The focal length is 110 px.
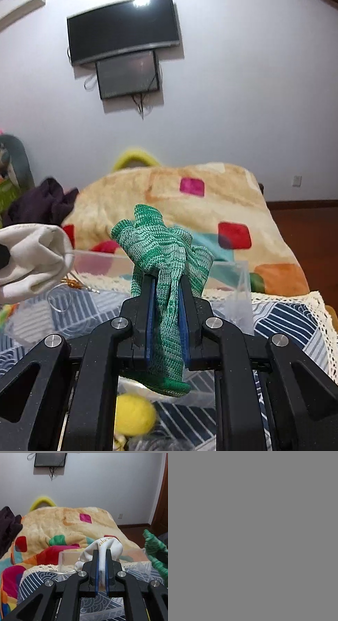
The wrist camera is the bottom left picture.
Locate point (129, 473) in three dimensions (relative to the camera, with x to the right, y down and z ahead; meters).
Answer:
(0.695, -1.024, 1.394)

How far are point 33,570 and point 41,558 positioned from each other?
16.5cm

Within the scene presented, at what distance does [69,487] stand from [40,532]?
3.188 ft

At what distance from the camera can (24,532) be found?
1.825 feet

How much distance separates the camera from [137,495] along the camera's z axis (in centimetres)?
166.2

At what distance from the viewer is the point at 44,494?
4.218ft

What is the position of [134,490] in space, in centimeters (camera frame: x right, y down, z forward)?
(86.6, -80.7, 159.5)

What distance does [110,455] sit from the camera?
118.2 cm

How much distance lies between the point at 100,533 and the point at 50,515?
35.1 cm

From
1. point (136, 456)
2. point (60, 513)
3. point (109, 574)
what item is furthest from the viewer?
point (136, 456)

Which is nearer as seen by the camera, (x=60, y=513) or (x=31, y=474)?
(x=60, y=513)

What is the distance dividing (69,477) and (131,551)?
1306 mm

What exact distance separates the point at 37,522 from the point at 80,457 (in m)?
1.075

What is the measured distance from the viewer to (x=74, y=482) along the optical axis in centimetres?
130.4

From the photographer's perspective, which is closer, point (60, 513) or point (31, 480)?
point (60, 513)

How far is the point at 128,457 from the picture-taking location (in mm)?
1235

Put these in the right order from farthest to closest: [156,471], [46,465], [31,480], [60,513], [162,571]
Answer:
[156,471] > [31,480] > [46,465] > [60,513] > [162,571]

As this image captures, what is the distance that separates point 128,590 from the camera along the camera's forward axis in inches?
2.39

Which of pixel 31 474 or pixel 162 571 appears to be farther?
pixel 31 474

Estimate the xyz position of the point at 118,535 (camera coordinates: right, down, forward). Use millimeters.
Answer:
(211, -7, 649)

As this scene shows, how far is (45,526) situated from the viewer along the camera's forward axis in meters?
0.621

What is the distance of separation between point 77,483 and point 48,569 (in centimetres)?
130.7

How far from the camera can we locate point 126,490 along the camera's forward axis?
1553 millimetres
